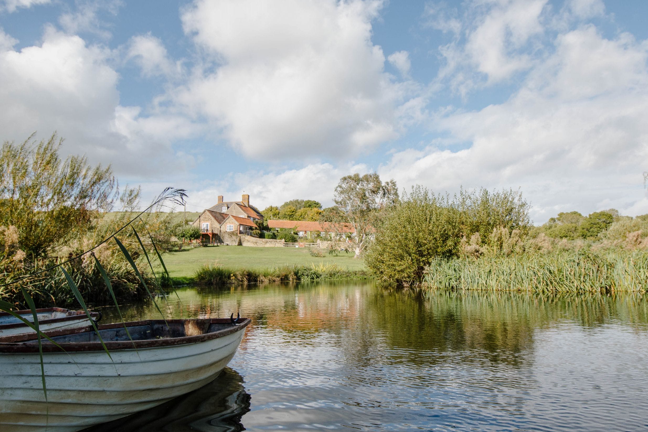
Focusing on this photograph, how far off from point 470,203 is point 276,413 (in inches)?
902

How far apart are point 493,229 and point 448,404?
20.5 metres

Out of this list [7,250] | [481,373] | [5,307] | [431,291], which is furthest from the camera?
[431,291]

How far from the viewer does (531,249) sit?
23.1 meters

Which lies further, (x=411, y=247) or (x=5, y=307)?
(x=411, y=247)

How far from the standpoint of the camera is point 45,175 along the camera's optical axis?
18.9m

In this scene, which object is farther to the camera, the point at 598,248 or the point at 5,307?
the point at 598,248

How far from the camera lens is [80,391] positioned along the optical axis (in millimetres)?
5815

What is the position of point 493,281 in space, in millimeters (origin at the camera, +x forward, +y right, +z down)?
(22496, 8562, 3297)

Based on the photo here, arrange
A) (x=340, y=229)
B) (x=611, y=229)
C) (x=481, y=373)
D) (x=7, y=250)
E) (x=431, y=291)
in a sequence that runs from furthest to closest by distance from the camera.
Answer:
1. (x=340, y=229)
2. (x=611, y=229)
3. (x=431, y=291)
4. (x=7, y=250)
5. (x=481, y=373)

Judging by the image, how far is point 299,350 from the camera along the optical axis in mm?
10853

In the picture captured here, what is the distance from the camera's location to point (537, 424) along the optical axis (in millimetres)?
5569

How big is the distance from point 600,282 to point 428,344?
12.3 meters

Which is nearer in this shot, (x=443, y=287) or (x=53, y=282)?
(x=53, y=282)

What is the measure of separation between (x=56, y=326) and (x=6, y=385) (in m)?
4.54

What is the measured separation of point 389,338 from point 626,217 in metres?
67.1

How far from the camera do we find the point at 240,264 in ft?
126

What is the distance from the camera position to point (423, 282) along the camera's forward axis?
27.1 m

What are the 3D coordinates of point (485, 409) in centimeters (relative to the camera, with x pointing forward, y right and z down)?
(622, 226, 270)

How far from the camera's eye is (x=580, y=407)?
239 inches

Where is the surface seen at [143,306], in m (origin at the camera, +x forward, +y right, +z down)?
(21.20, -7.85, 4.00)

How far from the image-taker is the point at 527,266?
21088mm

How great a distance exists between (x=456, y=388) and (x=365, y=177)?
51.4 m
